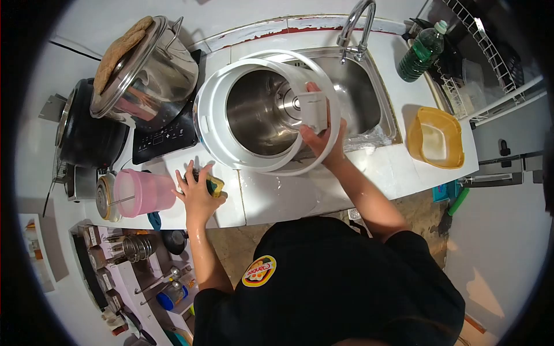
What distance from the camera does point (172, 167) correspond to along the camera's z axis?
0.466 metres

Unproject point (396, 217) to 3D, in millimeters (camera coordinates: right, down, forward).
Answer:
(212, 90, 279)

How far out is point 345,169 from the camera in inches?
11.87

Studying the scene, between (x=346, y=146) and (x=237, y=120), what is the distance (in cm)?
27.5

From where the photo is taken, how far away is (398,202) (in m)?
1.203

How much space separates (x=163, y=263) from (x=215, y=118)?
1429mm

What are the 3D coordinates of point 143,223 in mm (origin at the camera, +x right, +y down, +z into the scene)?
(-798, 301, 729)

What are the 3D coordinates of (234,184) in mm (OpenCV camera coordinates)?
(-128, 39, 444)

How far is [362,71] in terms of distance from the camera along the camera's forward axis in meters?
0.479

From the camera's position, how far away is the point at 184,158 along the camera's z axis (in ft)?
1.526

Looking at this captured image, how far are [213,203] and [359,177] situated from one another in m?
0.312

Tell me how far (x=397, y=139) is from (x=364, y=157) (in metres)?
0.121

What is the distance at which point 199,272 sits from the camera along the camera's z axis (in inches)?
12.24

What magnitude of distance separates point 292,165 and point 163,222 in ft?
1.463

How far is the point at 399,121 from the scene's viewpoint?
16.43 inches

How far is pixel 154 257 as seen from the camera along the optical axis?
86.2 centimetres

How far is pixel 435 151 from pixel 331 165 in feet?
1.245

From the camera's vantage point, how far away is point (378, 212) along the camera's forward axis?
0.289m
